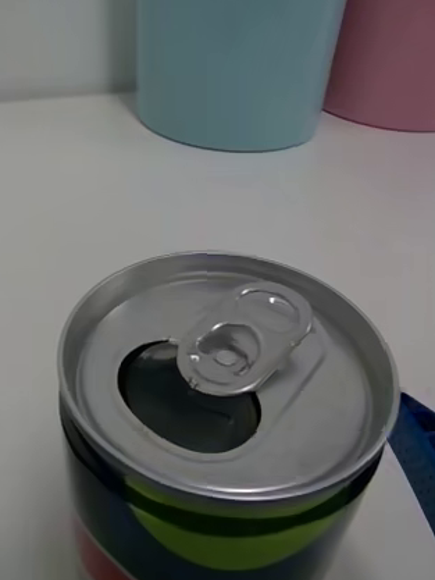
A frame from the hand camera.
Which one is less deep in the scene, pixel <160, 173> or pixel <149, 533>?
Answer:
pixel <149, 533>
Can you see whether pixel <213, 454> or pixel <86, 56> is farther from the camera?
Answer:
pixel <86, 56>
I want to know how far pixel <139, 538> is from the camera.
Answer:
7.7 cm
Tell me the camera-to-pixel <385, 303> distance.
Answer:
26.3 cm
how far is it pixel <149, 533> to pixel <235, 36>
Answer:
33.9 cm
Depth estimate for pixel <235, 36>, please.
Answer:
34.9 cm
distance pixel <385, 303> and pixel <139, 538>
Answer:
20.8 cm
